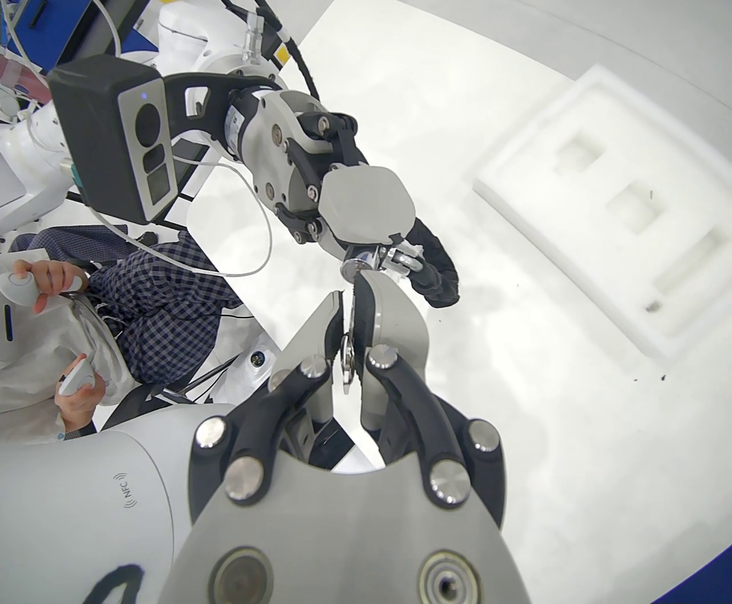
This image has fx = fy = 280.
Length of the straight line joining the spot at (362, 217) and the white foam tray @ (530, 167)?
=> 317 mm
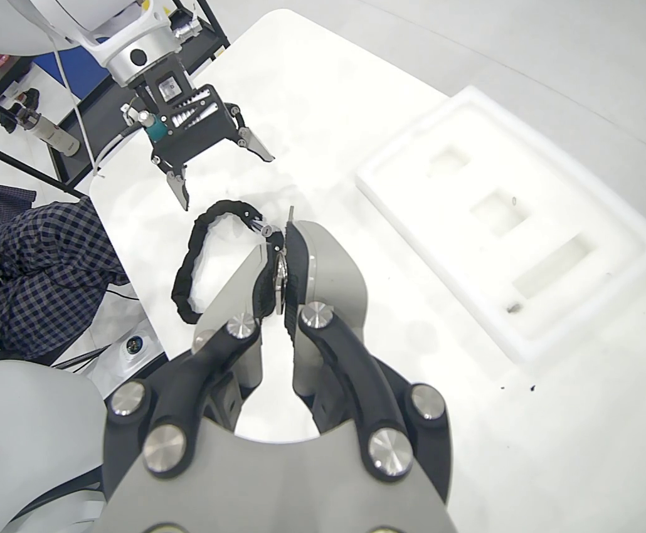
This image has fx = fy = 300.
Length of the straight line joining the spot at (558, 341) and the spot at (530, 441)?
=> 117 mm
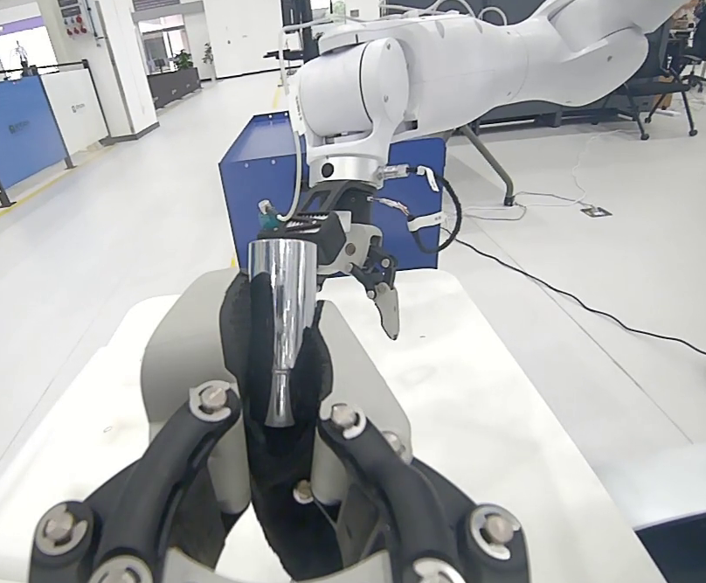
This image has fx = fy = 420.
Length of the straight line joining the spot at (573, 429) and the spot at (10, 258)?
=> 3259 mm
